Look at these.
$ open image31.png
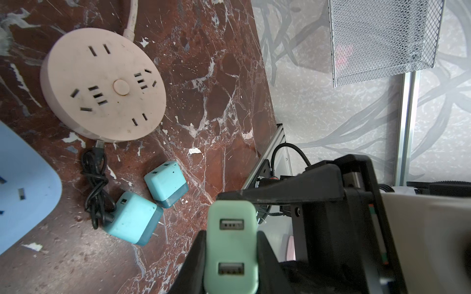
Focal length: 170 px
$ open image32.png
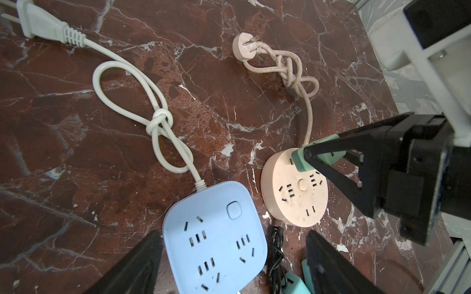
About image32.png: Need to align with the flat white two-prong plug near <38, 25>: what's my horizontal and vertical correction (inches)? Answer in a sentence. In the plane perpendicular to the gripper's axis, the tool must move to align with the flat white two-prong plug near <38, 25> by 7.2 inches left and 4.5 inches up.
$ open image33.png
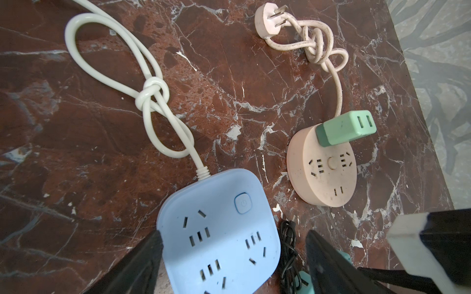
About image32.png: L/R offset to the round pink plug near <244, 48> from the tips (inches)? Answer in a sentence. To be in line with the round pink plug near <244, 48>, the fingertips should slide 0.7 inches right.
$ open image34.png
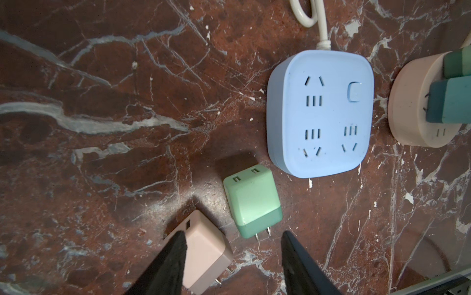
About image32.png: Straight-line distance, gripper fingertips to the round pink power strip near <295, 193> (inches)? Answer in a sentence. The gap between the jaw tips and the round pink power strip near <295, 193> is about 6.0 inches.
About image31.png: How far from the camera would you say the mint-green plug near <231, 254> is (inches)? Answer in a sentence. From where the picture was taken, the mint-green plug near <231, 254> is about 3.1 inches away.
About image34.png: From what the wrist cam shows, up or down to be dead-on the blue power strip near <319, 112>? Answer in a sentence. To line up on the blue power strip near <319, 112>, the camera view shows the gripper should go up.
